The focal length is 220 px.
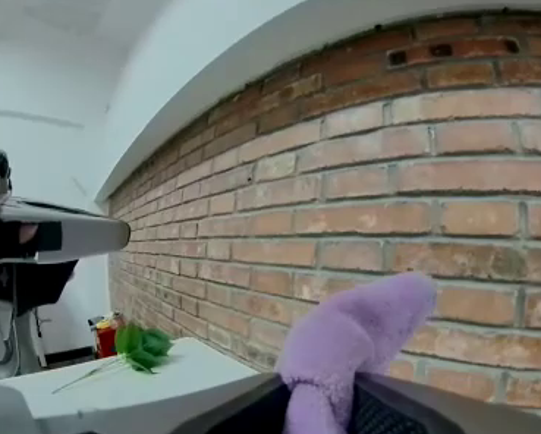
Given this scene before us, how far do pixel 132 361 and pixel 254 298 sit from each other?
31.7 cm

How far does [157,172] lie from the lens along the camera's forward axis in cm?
97.6

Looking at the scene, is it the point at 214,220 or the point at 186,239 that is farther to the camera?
the point at 186,239

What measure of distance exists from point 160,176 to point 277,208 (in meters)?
0.704

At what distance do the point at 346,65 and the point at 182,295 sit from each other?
0.763 metres

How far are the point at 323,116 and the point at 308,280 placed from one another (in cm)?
30.6

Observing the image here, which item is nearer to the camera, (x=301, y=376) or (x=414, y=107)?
(x=301, y=376)

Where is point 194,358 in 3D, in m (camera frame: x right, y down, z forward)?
(-0.209, 0.344, 0.490)

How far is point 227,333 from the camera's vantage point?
0.514 meters

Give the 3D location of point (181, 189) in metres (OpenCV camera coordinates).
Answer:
(-0.306, -0.097, 0.771)

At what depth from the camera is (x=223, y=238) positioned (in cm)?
56.4

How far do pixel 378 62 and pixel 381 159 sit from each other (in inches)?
7.71

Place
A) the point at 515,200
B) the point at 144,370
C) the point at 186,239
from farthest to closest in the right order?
the point at 186,239, the point at 144,370, the point at 515,200

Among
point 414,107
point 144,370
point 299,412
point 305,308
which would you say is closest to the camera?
point 299,412

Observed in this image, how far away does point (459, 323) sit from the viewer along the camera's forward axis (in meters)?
0.197

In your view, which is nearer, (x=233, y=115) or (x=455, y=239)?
(x=455, y=239)

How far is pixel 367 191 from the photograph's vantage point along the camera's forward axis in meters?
0.323

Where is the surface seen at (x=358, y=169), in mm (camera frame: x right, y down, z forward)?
(138, -81, 339)

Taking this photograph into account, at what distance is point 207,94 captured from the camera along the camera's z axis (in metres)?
0.580

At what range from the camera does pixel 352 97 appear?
1.203 feet

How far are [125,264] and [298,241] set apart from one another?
1.320 metres

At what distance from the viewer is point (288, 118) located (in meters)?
0.466

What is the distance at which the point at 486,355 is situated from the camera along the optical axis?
0.161 meters
